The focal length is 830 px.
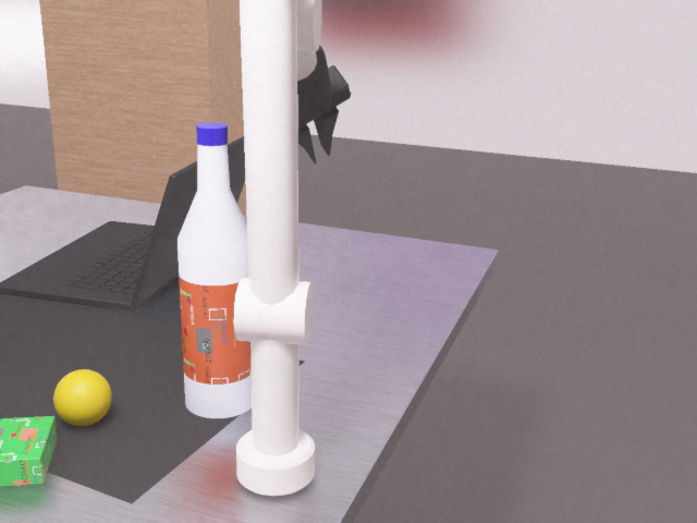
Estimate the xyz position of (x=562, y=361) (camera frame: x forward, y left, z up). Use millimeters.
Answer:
(2540, -656, -306)

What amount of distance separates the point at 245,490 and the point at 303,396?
180 mm

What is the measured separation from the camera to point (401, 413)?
888mm

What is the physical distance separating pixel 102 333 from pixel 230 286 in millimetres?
309

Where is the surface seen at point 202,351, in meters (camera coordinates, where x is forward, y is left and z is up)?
(0.842, 0.149, -0.091)

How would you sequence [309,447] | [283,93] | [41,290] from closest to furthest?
[283,93], [309,447], [41,290]

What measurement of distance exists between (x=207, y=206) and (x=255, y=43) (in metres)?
0.236

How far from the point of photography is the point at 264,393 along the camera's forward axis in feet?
2.378

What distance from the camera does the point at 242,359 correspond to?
857 mm

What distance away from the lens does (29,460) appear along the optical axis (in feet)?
2.440

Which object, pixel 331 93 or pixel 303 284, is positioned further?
pixel 331 93

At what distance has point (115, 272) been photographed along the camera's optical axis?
1.215 metres

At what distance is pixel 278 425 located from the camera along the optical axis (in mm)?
735

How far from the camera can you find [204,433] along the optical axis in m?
0.841

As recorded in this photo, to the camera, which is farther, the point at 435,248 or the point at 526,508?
the point at 526,508

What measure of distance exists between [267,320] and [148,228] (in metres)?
0.781

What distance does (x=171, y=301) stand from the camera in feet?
3.789
